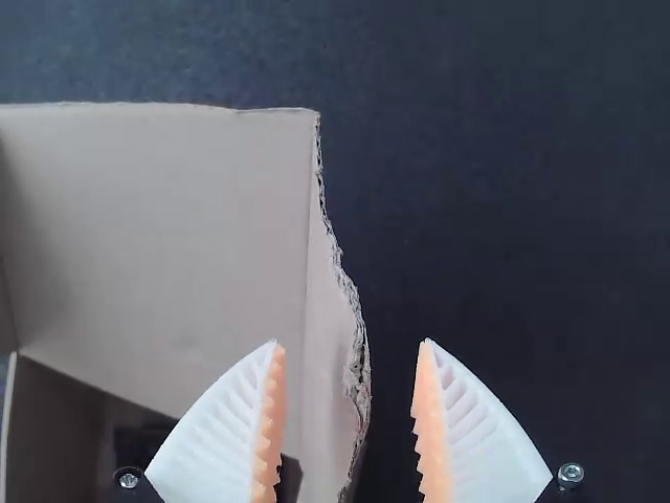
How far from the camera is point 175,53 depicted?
1.256 feet

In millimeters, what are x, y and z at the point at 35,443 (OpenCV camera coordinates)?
(-174, 101, 266)

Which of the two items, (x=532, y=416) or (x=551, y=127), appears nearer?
(x=532, y=416)

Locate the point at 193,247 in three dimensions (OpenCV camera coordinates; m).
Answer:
(-0.054, -0.006, 0.203)

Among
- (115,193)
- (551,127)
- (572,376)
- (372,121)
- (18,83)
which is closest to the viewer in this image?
(115,193)

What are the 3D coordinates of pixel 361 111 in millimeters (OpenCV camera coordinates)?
(11, -91, 334)

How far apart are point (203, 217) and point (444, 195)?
0.505ft

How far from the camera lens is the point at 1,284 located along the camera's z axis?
0.24 m

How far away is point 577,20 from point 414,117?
0.13 metres

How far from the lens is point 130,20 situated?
407 millimetres

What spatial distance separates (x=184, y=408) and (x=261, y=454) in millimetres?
125

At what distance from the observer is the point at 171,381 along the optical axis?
220mm

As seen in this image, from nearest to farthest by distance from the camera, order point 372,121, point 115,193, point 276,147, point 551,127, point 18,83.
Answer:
point 276,147
point 115,193
point 551,127
point 372,121
point 18,83

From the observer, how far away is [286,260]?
195 mm

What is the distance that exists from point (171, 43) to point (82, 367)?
26.1 cm

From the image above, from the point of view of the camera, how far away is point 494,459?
10.3 centimetres

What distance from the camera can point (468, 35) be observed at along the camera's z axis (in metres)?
0.33

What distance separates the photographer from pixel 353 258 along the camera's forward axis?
1.032 feet

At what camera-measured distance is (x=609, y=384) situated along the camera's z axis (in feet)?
0.87

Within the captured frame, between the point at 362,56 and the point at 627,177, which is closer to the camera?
the point at 627,177

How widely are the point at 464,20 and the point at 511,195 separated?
123 mm

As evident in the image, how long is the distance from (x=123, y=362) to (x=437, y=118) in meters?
0.21

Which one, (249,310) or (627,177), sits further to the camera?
(627,177)
